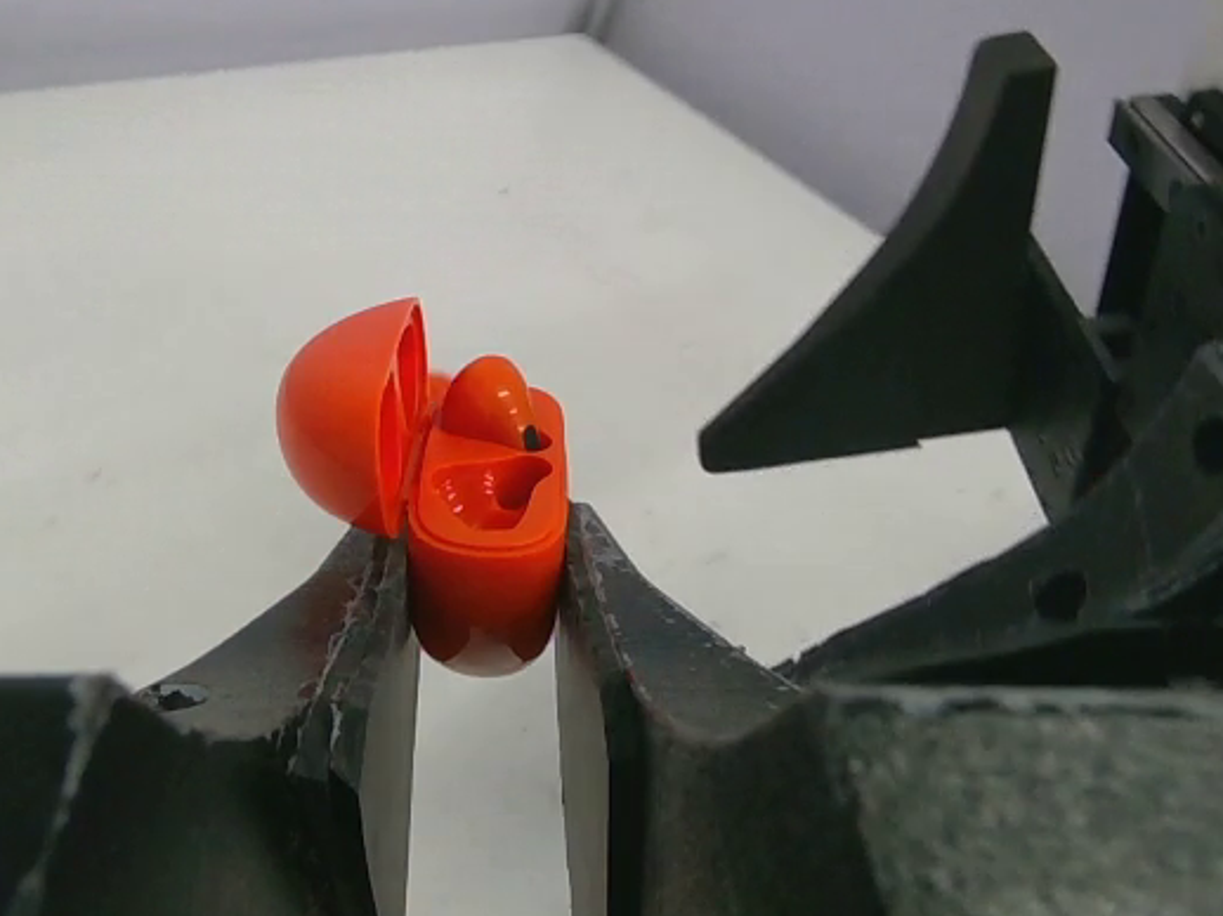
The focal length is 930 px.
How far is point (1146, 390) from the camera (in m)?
0.16
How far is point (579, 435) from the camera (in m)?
0.47
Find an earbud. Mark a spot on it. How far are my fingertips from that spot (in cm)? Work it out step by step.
Where the fingertips would meet: at (490, 522), depth: about 14.9 cm
Earbud: at (485, 407), depth: about 13.3 cm
Ahead = object depth - fingertip depth = 13.3 - 14.9 = -1.6 cm
Right of the fingertips: about -0.1 cm
Down from the fingertips: about -1.8 cm
Straight-line distance = sqrt(ahead^2 + right^2 + down^2) = sqrt((-1.6)^2 + (-0.1)^2 + (-1.8)^2) = 2.4 cm
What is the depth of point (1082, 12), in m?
0.63
